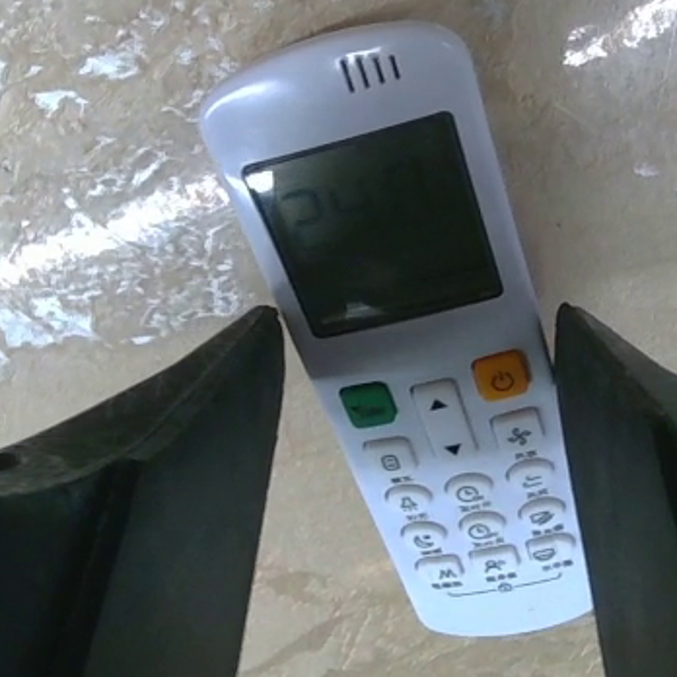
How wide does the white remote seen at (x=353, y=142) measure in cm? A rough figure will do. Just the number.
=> 4
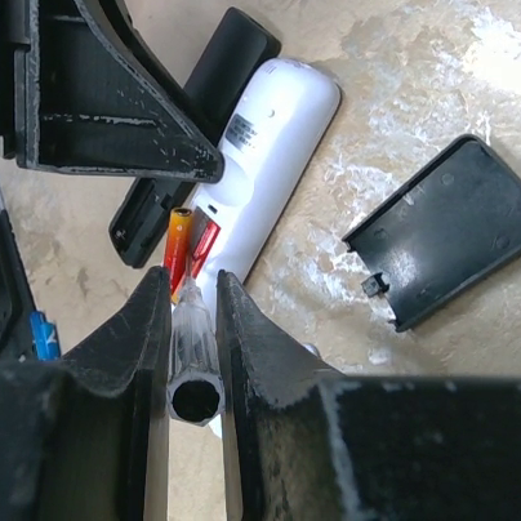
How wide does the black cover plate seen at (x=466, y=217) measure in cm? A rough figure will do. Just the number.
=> 5
